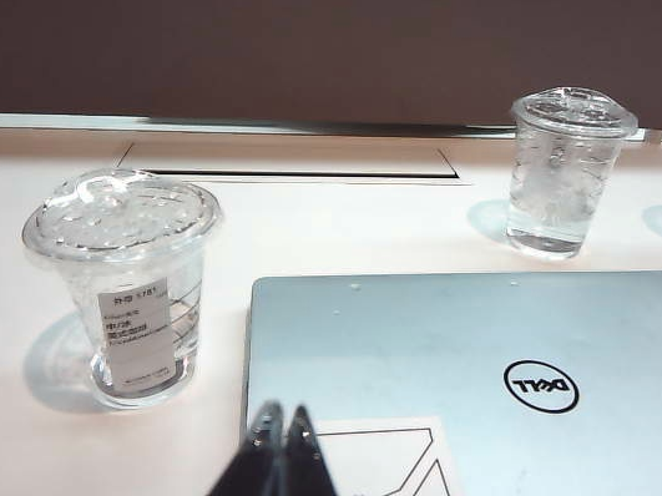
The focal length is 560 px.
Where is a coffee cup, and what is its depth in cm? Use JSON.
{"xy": [126, 286], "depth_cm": 27.2}
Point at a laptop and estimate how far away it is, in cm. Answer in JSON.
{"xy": [481, 376], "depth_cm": 32.5}
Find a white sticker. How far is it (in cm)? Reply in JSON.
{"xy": [375, 460], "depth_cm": 27.0}
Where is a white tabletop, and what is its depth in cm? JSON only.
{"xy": [8, 423], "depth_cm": 30.4}
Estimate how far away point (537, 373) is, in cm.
33.1
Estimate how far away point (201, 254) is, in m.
0.307
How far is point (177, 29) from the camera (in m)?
0.668
